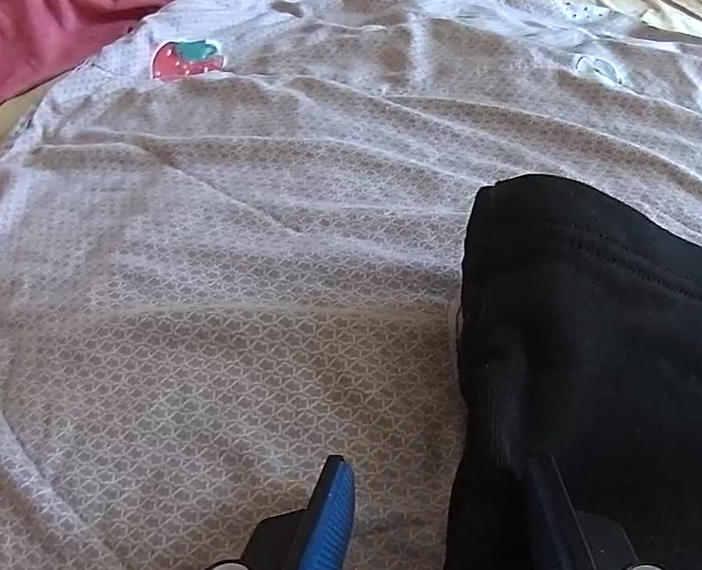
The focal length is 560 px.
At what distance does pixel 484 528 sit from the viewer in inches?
3.99

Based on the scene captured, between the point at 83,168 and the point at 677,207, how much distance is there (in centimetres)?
27.8

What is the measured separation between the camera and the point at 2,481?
13.0cm

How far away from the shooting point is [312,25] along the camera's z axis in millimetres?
408

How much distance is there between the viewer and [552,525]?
0.081 m

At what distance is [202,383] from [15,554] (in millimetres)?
73

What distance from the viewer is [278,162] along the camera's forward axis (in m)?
0.239

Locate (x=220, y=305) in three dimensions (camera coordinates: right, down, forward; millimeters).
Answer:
(-41, 6, 174)

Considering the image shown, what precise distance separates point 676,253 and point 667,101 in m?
0.183

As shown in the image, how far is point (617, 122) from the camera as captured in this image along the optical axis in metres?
0.265

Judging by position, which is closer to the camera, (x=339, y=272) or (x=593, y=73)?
(x=339, y=272)

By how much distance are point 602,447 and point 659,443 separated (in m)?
0.014

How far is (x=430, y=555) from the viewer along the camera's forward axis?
11.7cm

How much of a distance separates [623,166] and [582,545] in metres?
0.211

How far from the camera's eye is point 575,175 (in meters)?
0.234

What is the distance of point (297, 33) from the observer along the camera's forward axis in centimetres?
39.8

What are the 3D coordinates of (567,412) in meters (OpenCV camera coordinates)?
(0.047, 0.028, 0.114)

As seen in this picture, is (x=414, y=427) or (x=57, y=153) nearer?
(x=414, y=427)

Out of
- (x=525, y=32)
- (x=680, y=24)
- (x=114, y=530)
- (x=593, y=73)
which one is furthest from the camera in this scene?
(x=680, y=24)

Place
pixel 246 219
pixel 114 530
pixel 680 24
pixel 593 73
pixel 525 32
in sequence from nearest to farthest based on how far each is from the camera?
pixel 114 530 → pixel 246 219 → pixel 593 73 → pixel 525 32 → pixel 680 24

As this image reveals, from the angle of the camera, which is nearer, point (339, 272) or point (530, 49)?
point (339, 272)

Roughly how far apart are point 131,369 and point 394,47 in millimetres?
258

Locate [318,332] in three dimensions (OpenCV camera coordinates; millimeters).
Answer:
(-10, 14, 165)
